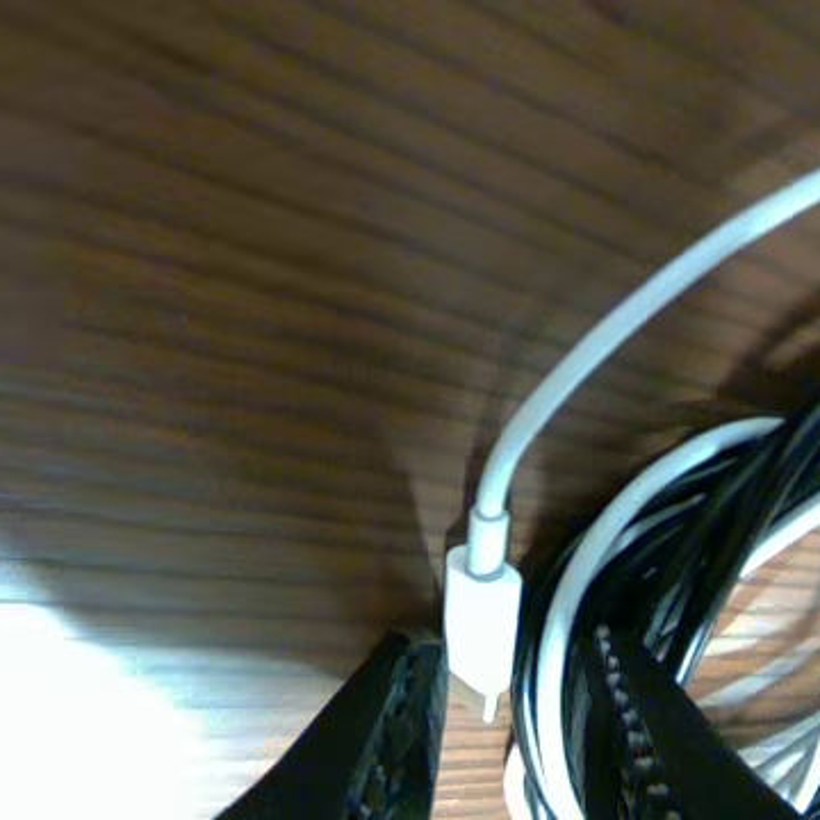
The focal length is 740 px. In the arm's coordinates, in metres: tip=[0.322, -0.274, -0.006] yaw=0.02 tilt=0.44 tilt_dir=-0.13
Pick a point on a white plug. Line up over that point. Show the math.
White plug: at (481, 616)
Spot straight below the gripper: (494, 665)
Error right in the image: about -0.002 m
Error up in the image: about 0.009 m
Image right, in the arm's axes = (cos(yaw), sin(yaw)) = (cos(0.02), sin(0.02)) = (1.000, 0.020)
Image up, in the arm's axes = (-sin(yaw), cos(yaw)) = (-0.020, 1.000)
Move = error right * image right + error up * image up = -0.002 * (1.000, 0.020) + 0.009 * (-0.020, 1.000) = (-0.002, 0.009) m
Target = tip + move = (0.322, -0.274) + (-0.002, 0.009) = (0.320, -0.265) m
Length of the move = sqrt((-0.002)^2 + 0.009^2) = 0.009 m
Lined up to begin with (within 0.02 m)? 0.009 < 0.02, so yes
